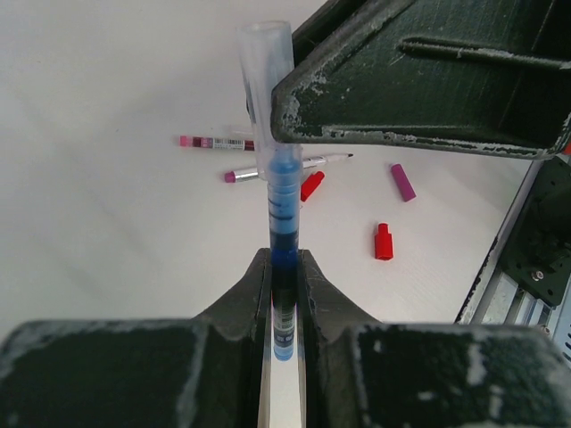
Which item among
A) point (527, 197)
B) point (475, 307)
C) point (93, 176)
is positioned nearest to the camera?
point (93, 176)

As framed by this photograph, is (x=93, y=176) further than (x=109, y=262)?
Yes

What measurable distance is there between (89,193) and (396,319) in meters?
0.279

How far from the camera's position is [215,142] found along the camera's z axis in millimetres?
320

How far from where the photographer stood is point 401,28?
0.255ft

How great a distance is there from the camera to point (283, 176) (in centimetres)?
10.1

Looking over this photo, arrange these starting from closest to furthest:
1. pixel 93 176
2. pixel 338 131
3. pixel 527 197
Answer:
pixel 338 131 → pixel 93 176 → pixel 527 197

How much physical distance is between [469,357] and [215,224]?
274mm

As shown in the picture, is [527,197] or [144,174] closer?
[144,174]

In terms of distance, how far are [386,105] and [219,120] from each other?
276mm

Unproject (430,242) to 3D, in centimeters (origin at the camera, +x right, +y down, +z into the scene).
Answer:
(14.2, 2.8, 34.6)

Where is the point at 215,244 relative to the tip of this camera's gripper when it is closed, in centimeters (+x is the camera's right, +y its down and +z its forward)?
(-5.8, 0.6, 13.9)

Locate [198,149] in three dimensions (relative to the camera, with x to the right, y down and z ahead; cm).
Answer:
(-8.3, -6.0, 31.9)

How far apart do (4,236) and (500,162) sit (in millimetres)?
502

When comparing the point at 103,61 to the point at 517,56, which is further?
the point at 103,61

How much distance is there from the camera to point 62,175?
0.913ft

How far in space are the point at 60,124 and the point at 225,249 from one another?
17.9 cm

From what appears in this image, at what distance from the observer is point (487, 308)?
332 mm

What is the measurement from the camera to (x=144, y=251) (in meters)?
0.271

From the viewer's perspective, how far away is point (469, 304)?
329mm

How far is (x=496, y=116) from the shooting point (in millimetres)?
98

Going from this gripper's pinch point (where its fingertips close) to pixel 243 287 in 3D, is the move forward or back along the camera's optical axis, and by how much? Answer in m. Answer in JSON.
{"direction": "back", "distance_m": 0.049}

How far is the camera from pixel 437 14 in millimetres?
79

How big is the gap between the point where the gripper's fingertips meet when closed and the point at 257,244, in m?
0.151

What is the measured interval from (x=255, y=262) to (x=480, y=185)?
1.185 ft

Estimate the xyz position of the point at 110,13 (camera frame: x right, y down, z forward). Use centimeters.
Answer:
(-18.5, -20.9, 35.7)

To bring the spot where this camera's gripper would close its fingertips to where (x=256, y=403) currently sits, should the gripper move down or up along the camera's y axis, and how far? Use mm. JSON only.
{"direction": "down", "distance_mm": 18}
